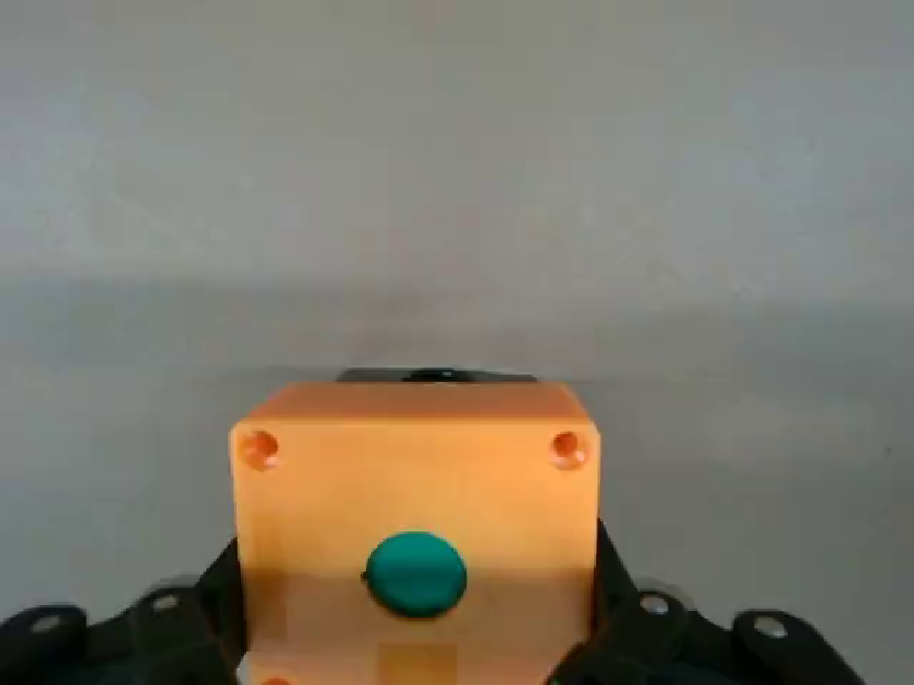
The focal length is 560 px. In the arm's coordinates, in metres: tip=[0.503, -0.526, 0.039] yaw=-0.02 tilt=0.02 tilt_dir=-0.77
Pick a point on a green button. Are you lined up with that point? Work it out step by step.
Green button: at (416, 575)
Where the gripper would land: (430, 529)
Gap right in the picture ≈ 0.000 m
Gap up in the picture ≈ 0.008 m, ignoring height (the point only appears below the landing spot because of the viewpoint)
Picture right, in the arm's axes = (cos(yaw), sin(yaw)) = (cos(-0.02), sin(-0.02)) = (1.000, -0.020)
Picture up, in the arm's axes = (-sin(yaw), cos(yaw)) = (0.020, 1.000)
Move = gap right × picture right + gap up × picture up = 0.000 × (1.000, -0.020) + 0.008 × (0.020, 1.000) = (0.000, 0.008) m
Target = tip + move = (0.503, -0.526) + (0.000, 0.008) = (0.503, -0.518) m
Distance to move = √(0.000² + 0.008²) = 0.008 m
Lined up (within 0.02 m)? 0.008 < 0.02, so yes
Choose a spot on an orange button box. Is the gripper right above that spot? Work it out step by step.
Orange button box: at (416, 500)
Where the gripper would land: (430, 529)
Gap right in the picture ≈ 0.000 m
Gap up in the picture ≈ 0.025 m
Picture right, in the arm's axes = (cos(yaw), sin(yaw)) = (cos(-0.02), sin(-0.02)) = (1.000, -0.020)
Picture up, in the arm's axes = (-sin(yaw), cos(yaw)) = (0.020, 1.000)
Move = gap right × picture right + gap up × picture up = 0.000 × (1.000, -0.020) + 0.025 × (0.020, 1.000) = (0.001, 0.025) m
Target = tip + move = (0.503, -0.526) + (0.001, 0.025) = (0.504, -0.501) m
Distance to move = √(0.001² + 0.025²) = 0.025 m
Lined up (within 0.02 m)? 0.025 ≥ 0.02, so no
